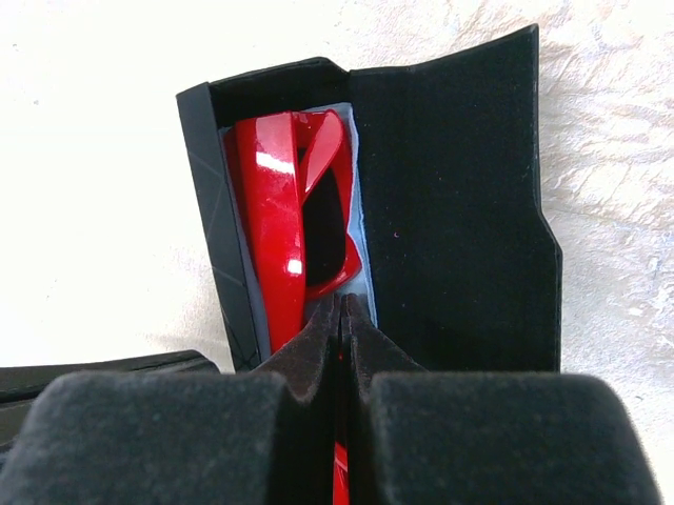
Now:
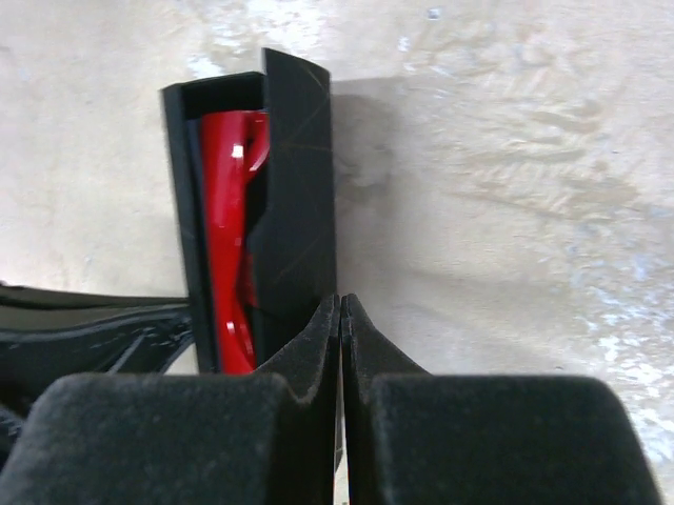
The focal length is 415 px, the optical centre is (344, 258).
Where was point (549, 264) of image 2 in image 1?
[629, 282]
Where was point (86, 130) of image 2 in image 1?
[34, 137]
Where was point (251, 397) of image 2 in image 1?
on the gripper
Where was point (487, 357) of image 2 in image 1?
hidden
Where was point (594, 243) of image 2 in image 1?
out of view
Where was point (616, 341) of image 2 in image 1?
out of view
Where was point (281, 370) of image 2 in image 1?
on the gripper
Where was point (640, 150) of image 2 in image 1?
out of view
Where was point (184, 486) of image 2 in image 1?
on the gripper
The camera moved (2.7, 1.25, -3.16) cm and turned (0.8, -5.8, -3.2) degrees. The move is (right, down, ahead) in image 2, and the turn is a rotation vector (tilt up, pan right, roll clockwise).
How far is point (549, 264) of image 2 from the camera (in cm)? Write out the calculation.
Same point in image 1: (629, 282)
Lens distortion: small
Without the rotation = (629, 282) rotated by (-0.8, 5.8, 3.2) degrees = (694, 308)
Disparity in x = 694 - 549 = 145 px
Pixels from centre = 694 - 344 = 350 px
Depth = (focal length × move right - pixels from centre × move ahead) / disparity = (415 × 2.7 - 350 × (-3.16)) / 145 = (1120.5 - (-1106)) / 145 = 2226.5 / 145 = 15.4 cm
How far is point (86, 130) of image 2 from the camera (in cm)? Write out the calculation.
Same point in image 1: (34, 137)
Lens distortion: small
Without the rotation = (34, 137) rotated by (-0.8, 5.8, 3.2) degrees = (102, 136)
Disparity in x = 102 - 86 = 16 px
Pixels from centre = 102 - 344 = -242 px
Depth = (focal length × move right - pixels from centre × move ahead) / disparity = (415 × 2.7 - (-242) × (-3.16)) / 16 = (1120.5 - 764.72) / 16 = 355.78 / 16 = 22.2 cm
